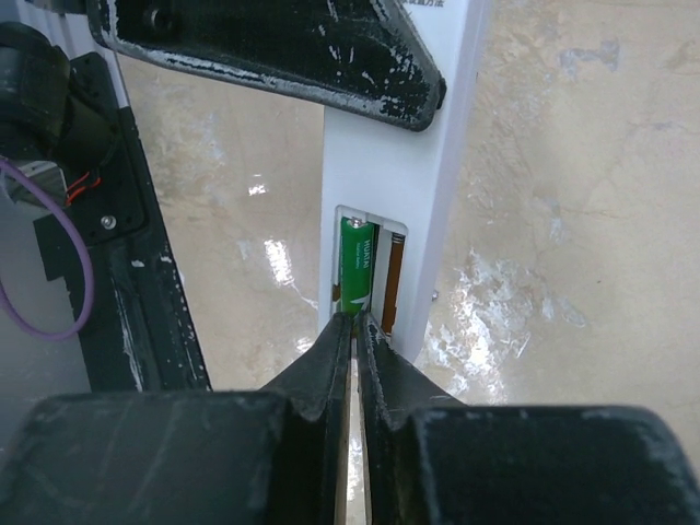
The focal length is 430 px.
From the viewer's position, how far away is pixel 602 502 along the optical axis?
2.9 cm

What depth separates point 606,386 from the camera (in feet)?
1.19

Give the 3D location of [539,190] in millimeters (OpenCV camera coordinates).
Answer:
(164, -71, 387)

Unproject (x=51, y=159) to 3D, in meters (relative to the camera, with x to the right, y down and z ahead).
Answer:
(-0.280, -0.100, 0.388)

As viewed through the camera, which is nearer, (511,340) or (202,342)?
(511,340)

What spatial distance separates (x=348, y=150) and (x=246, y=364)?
12.68 inches

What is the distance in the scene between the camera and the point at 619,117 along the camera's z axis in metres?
0.39

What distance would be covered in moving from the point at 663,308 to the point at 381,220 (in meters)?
0.35

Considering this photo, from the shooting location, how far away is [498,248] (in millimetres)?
385

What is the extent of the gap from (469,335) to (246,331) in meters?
0.20

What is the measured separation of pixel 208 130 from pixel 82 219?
0.497 ft

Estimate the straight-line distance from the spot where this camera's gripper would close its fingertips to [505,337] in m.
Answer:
0.26

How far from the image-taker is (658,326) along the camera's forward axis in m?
0.36

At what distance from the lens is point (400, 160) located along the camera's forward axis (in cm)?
11.0

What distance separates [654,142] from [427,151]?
38.0 centimetres

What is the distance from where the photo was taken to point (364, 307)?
137 mm

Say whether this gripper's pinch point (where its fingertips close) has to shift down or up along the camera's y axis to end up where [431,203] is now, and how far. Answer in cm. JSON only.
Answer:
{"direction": "up", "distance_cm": 3.5}

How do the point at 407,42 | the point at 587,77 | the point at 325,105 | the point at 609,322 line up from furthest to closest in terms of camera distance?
the point at 587,77, the point at 609,322, the point at 325,105, the point at 407,42

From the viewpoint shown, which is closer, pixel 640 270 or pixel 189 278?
pixel 640 270

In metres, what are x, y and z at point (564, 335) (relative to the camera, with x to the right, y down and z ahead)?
(0.178, 0.057, 0.370)

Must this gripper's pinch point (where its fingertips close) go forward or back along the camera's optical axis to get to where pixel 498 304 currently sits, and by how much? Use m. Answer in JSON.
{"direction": "forward", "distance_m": 0.230}

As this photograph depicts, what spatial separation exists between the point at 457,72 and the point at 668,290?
36.8cm

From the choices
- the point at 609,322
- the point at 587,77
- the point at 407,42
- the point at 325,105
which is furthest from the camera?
the point at 587,77

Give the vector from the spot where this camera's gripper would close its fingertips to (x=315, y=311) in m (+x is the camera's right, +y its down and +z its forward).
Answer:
(-0.038, 0.021, 0.247)

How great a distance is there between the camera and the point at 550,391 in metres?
0.37

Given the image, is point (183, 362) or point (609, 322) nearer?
point (609, 322)

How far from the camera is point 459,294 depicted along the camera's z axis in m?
0.38
